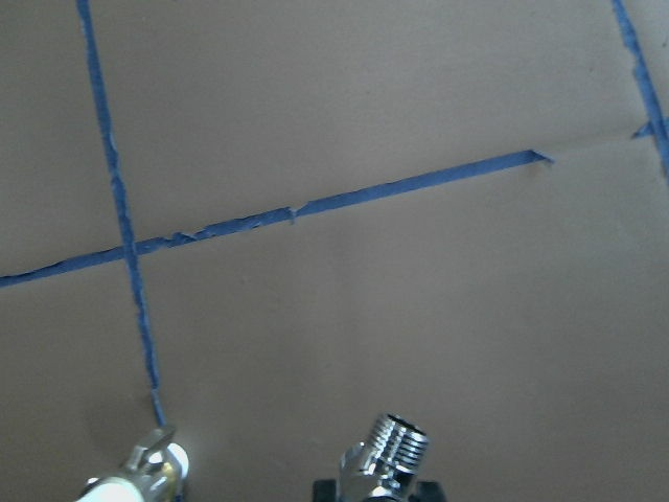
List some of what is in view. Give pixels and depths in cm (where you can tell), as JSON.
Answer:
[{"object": "pipe", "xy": [135, 475], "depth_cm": 29.5}, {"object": "valve", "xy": [390, 458]}]

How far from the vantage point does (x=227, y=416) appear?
35.0 centimetres

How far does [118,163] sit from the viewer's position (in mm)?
373

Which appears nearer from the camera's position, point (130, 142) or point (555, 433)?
point (555, 433)

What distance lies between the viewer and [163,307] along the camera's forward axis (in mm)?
360

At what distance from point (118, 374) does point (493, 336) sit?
0.902 ft

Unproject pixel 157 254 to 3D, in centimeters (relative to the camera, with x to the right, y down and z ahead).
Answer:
(-13.5, 0.4, 36.4)

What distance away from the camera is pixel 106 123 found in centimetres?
37.7

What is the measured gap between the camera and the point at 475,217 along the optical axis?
13.74 inches

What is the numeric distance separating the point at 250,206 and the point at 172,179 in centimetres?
6.4

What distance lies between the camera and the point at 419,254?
35.0 centimetres

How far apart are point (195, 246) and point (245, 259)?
3.9 centimetres

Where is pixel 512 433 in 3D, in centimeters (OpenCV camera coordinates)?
(12.2, 12.7, 33.4)

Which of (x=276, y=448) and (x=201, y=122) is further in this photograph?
(x=201, y=122)

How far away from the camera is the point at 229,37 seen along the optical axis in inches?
14.80

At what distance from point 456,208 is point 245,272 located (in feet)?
0.53

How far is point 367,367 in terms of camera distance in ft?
1.13
